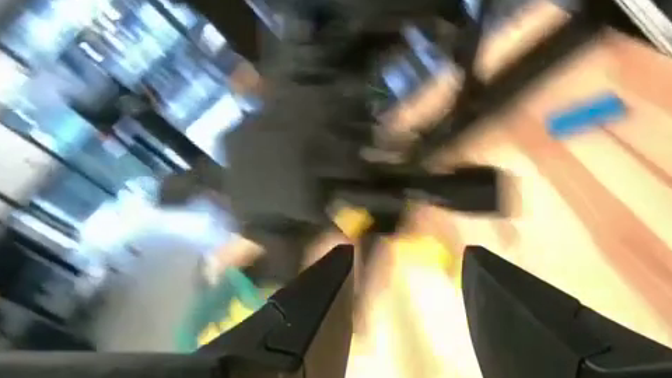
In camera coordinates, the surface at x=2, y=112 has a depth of 389 centimetres.
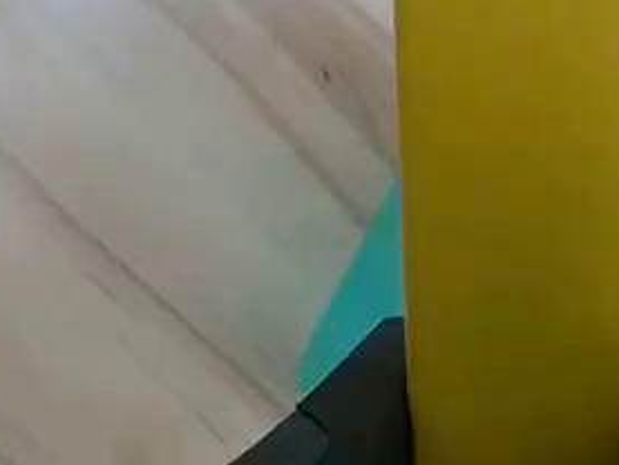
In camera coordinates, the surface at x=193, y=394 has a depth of 24 centimetres.
